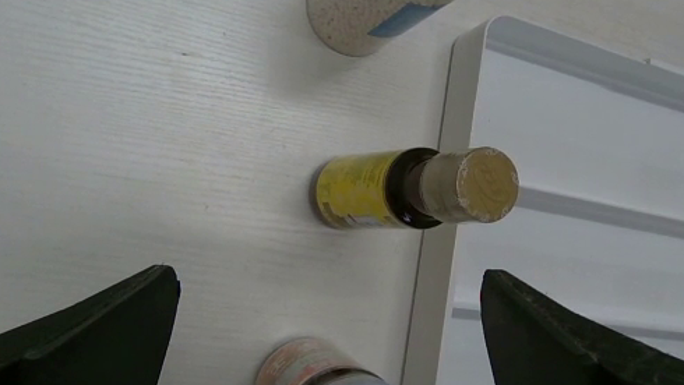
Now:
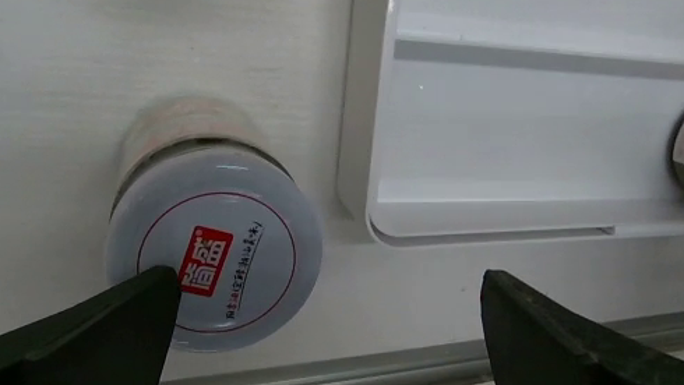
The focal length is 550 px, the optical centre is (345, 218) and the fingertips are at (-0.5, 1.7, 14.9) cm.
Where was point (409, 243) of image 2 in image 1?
out of view
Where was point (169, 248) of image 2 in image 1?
out of view
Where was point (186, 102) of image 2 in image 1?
[308, 342]
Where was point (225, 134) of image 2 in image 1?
[354, 365]
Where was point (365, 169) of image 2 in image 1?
out of view
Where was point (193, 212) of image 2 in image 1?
out of view
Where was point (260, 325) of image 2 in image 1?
out of view
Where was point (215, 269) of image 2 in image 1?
out of view
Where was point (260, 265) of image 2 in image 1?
out of view
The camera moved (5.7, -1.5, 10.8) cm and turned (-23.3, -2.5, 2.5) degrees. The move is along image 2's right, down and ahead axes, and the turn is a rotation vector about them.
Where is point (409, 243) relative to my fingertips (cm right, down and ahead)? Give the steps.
In image 1: out of view, so can't triangulate
Estimated depth ≈ 24.6 cm
Right of the camera = (x − centre x) × depth ÷ focal length = (409 − 345) × 24.6 ÷ 550 = 2.9 cm
Down from the camera = (y − centre y) × depth ÷ focal length = (243 − 218) × 24.6 ÷ 550 = 1.1 cm
From the fingertips = (right, down, depth) − fingertips = (2.9, 1.1, 24.6) − (-0.5, 1.7, 14.9) = (3.4, -0.6, 9.7) cm
Would closing now pinch that exact spot? no
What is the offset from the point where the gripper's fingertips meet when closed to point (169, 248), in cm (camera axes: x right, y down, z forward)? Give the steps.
In image 1: out of view, so can't triangulate
Estimated depth ≈ 15.0 cm
Right of the camera = (x − centre x) × depth ÷ focal length = (169 − 345) × 15.0 ÷ 550 = -4.8 cm
Down from the camera = (y − centre y) × depth ÷ focal length = (248 − 218) × 15.0 ÷ 550 = 0.8 cm
From the fingertips = (right, down, depth) − fingertips = (-4.8, 0.8, 15.0) − (-0.5, 1.7, 14.9) = (-4.3, -0.9, 0.1) cm
Would closing now pinch that exact spot? maybe
